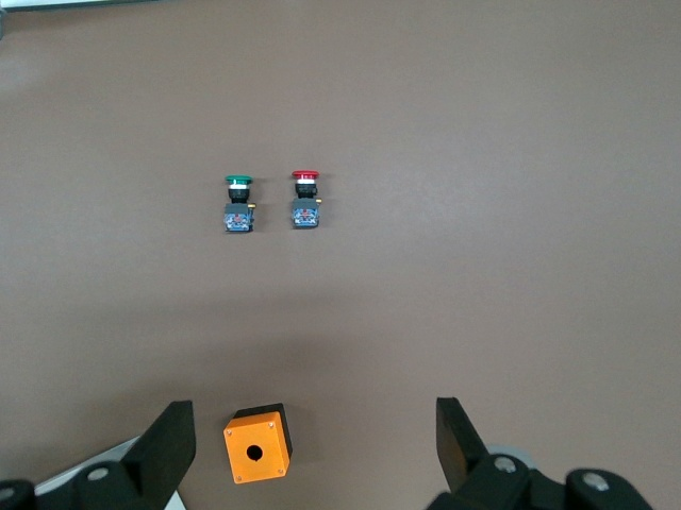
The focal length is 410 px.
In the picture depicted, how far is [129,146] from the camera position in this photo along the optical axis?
60.2 cm

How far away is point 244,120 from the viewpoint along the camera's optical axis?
1.947 feet

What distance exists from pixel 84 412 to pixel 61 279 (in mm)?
208

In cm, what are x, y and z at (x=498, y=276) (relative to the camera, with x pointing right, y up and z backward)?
(22.4, -2.9, -59.3)

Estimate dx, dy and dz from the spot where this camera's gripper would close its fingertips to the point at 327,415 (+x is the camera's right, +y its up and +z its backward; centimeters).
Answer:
(-1.3, -17.9, -45.2)

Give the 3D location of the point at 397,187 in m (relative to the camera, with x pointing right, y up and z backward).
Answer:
(0.078, 0.099, -0.591)

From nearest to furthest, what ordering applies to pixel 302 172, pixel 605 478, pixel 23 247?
pixel 605 478 → pixel 302 172 → pixel 23 247

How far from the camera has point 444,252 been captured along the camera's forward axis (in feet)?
1.949

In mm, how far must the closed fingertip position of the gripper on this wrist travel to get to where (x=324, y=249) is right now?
443

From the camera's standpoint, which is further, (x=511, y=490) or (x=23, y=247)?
(x=23, y=247)

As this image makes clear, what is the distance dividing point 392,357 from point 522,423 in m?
0.218

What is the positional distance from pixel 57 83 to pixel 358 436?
2.253ft

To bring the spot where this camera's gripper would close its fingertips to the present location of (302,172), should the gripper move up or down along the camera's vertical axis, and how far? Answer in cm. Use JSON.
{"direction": "up", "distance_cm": 17.6}

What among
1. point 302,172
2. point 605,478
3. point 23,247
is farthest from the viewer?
point 23,247

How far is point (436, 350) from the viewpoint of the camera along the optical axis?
603 millimetres

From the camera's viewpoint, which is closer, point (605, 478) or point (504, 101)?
point (605, 478)

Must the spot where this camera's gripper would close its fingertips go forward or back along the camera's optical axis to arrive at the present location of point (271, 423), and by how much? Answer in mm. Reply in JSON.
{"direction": "forward", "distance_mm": 391}

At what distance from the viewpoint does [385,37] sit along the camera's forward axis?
1.895 ft

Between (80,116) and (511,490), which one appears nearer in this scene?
(511,490)

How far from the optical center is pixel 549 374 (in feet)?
1.964

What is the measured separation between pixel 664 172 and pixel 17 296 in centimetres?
96.8

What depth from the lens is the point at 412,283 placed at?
0.598m

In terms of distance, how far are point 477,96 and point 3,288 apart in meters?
0.761

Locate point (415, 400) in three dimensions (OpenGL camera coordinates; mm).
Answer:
(107, -213, -609)

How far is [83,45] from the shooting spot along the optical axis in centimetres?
59.5

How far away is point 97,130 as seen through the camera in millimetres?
602

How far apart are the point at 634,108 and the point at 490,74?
208 mm
